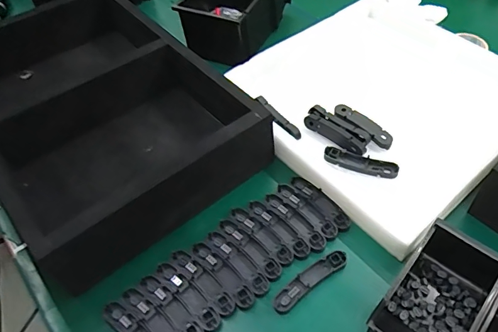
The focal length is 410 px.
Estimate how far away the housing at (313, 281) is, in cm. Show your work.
Endpoints: (274, 308), (344, 252)
Real size ≈ 12.4 cm
Apparent size = sqrt((344 - 274)^2 + (308 - 252)^2) = 90 px
Depth = focal length * real size / apparent size = 410 * 12.4 / 90 = 56.5 cm
